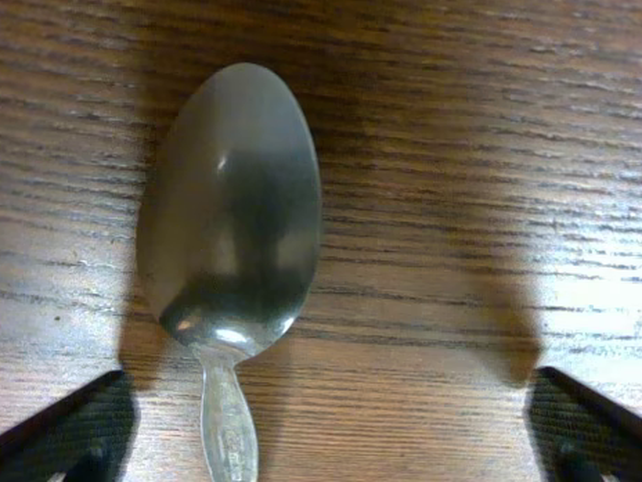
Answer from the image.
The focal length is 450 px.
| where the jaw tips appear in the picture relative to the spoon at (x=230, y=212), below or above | Below |
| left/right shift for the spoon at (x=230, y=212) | Left: 13mm |
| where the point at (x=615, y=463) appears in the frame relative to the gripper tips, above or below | Below |
